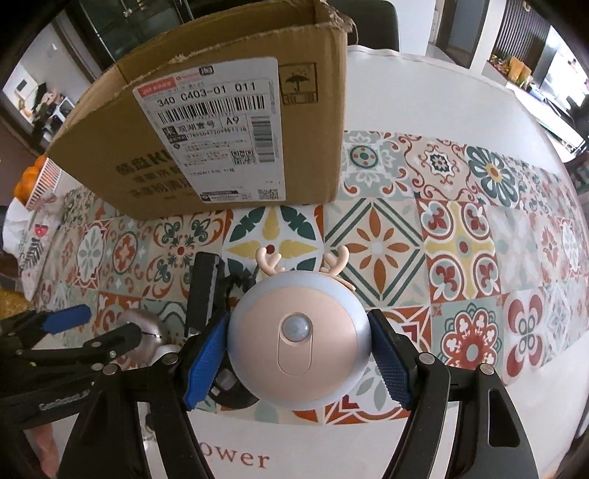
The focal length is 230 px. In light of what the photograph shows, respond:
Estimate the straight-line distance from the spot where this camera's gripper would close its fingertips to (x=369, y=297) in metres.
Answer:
0.07

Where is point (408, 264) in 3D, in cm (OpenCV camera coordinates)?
(9.5, 0.9, 17.8)

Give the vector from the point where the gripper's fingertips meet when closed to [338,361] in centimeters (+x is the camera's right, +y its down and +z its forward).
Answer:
(1.6, 0.9, -4.2)

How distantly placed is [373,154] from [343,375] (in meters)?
0.21

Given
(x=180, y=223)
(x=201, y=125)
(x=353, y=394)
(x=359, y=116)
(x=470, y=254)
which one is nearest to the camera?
(x=201, y=125)

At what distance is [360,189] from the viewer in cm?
20.3

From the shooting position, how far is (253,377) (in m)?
0.09

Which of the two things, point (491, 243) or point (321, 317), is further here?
point (491, 243)

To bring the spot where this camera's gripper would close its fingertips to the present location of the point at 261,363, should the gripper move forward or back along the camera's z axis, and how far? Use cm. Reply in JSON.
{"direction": "back", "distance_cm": 4.0}

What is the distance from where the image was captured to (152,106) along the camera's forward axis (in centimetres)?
8.0

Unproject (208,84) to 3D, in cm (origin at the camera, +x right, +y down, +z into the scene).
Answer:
(-4.0, -7.7, 7.6)

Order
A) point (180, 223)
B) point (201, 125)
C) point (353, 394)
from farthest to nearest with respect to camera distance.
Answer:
point (180, 223) → point (353, 394) → point (201, 125)

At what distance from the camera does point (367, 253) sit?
18.4 cm

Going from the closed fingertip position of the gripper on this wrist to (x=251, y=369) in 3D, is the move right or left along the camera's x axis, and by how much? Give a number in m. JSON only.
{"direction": "left", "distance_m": 0.021}

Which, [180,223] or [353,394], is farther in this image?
[180,223]

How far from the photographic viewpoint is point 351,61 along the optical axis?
28.6cm

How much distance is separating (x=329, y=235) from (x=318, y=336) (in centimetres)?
11.6

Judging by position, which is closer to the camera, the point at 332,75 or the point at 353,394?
the point at 332,75

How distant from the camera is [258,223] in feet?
0.67

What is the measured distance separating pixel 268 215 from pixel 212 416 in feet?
0.63

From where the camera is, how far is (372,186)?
0.20 meters

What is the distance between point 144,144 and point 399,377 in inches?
7.06

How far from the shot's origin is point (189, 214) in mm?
215

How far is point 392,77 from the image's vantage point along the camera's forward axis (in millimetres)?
263

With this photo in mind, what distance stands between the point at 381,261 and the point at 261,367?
5.23 inches

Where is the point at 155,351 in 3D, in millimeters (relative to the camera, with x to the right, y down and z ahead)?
(-122, 83, 154)

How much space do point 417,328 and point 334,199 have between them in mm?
130
